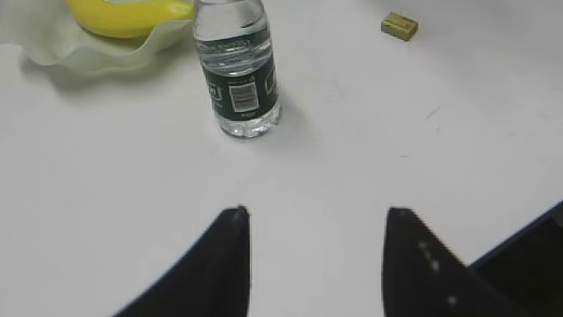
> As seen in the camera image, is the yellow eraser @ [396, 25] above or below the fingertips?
The yellow eraser @ [396, 25] appears above the fingertips in the camera image.
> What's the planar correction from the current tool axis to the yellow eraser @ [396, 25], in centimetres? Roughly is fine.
It's 9 centimetres right and 4 centimetres down.
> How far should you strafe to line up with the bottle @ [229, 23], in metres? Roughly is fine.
About 0.05 metres left, I think.
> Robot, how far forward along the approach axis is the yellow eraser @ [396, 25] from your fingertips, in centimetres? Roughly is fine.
Estimated 42 centimetres.
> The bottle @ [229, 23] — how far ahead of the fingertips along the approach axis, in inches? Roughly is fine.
That'd be 10 inches.
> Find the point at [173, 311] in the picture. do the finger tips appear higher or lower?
In the picture, the finger tips appear higher than the point at [173, 311].
